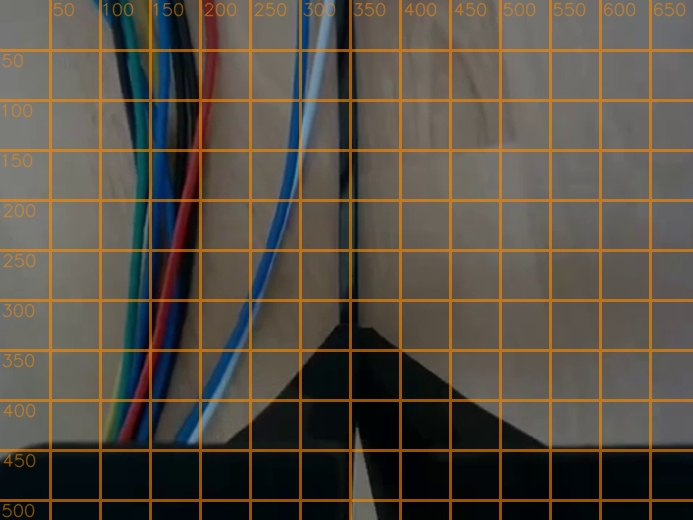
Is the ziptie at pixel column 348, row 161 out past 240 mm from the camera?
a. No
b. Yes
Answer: a. No
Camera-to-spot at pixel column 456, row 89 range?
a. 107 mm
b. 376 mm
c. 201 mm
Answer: a. 107 mm
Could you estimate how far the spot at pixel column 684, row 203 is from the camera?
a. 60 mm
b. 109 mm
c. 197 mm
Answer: b. 109 mm
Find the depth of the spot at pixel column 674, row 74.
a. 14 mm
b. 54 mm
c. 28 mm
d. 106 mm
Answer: d. 106 mm
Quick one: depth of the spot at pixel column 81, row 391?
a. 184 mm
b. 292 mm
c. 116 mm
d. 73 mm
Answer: c. 116 mm
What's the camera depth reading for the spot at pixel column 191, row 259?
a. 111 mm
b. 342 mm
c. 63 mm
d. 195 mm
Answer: a. 111 mm
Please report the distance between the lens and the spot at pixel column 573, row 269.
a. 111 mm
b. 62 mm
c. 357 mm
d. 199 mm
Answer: a. 111 mm
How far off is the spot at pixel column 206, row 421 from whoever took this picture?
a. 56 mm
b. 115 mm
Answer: b. 115 mm
